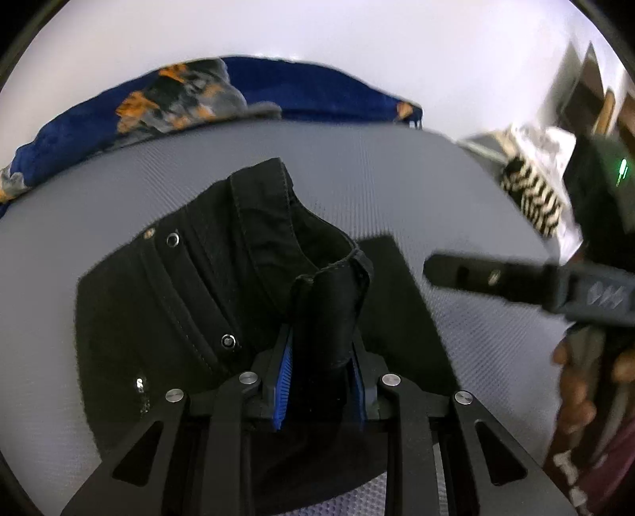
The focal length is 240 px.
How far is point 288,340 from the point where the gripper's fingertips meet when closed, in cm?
3.2

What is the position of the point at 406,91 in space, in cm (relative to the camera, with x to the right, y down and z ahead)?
(22.3, -45.0, 46.9)

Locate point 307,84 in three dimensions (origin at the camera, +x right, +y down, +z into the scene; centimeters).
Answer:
(-1.9, -32.5, 34.1)

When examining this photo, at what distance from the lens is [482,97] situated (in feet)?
1.682

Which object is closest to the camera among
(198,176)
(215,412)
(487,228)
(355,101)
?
(215,412)

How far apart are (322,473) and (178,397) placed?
0.131 m

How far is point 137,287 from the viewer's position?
0.141 metres

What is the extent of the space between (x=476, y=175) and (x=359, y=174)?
0.336m

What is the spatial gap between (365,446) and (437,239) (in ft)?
0.807

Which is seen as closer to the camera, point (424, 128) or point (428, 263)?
point (428, 263)

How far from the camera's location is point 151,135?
0.960 ft

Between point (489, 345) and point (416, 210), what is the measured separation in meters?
0.197

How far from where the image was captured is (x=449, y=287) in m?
0.110

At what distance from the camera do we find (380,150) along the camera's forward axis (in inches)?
15.01

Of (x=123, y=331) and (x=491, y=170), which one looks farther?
(x=491, y=170)

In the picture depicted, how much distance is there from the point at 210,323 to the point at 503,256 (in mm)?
394

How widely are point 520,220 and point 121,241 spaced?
0.688 metres

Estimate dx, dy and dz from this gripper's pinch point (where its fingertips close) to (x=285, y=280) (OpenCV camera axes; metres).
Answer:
(-0.018, -0.029, 0.002)

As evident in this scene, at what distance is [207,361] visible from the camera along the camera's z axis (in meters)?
0.126

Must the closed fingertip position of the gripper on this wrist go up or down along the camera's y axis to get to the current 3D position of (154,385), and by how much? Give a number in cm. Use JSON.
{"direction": "down", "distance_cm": 3.9}

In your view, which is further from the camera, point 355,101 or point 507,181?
point 507,181

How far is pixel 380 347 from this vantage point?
0.190m

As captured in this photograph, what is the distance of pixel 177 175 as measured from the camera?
261 mm

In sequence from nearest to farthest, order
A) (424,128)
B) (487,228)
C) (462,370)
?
(462,370) < (487,228) < (424,128)

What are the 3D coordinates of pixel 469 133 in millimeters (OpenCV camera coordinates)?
(533, -478, 644)

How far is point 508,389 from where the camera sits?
18.4cm

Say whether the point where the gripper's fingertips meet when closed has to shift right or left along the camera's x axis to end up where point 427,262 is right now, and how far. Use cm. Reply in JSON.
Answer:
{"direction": "right", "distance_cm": 5.7}
